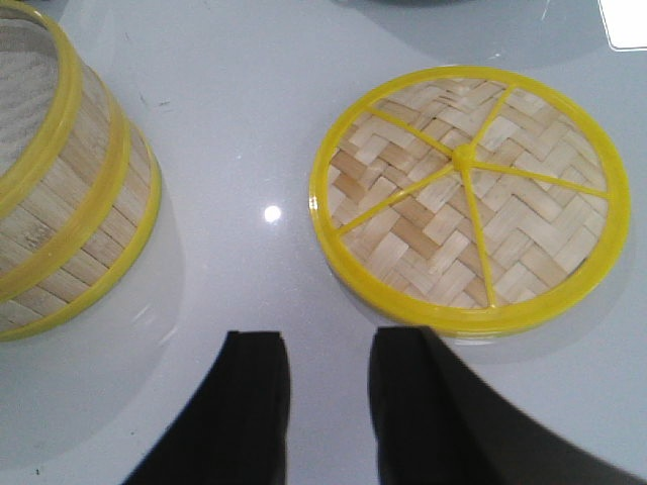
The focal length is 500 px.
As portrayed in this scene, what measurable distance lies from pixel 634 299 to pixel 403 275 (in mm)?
150

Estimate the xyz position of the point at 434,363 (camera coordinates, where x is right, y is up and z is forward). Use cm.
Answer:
(2.1, -2.4, 9.2)

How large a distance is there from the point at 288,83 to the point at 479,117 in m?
0.18

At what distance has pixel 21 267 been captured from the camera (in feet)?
1.02

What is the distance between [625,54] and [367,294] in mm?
304

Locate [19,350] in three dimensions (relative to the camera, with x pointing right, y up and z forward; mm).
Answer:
(-219, -87, 366)

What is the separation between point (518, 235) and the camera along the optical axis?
1.061ft

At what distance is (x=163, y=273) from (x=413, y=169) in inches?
7.97

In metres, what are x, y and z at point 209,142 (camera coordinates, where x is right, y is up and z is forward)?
(-0.096, 0.076, 0.434)

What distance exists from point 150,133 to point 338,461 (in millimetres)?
313

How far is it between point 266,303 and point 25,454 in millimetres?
185

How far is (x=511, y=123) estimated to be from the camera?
0.36 metres

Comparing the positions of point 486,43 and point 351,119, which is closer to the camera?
point 351,119

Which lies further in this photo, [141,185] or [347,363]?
[141,185]

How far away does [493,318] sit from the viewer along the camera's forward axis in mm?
311

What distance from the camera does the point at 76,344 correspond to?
0.36 m

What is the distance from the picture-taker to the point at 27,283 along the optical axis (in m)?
0.32

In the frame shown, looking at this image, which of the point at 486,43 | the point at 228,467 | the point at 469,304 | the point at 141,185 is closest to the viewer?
the point at 228,467

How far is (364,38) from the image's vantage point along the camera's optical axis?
46.6 centimetres

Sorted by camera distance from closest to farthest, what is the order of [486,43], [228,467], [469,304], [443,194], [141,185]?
[228,467]
[469,304]
[443,194]
[141,185]
[486,43]

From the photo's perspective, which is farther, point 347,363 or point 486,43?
point 486,43

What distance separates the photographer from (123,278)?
382mm

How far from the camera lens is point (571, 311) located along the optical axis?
0.33 meters
